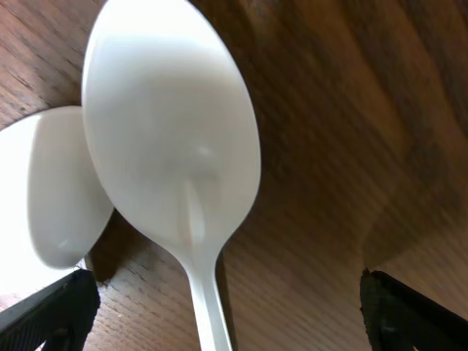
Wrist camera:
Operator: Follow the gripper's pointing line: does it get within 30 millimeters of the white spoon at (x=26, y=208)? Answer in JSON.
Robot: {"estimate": false}
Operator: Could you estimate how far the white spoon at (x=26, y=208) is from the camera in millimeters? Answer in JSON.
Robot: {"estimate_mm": 84}
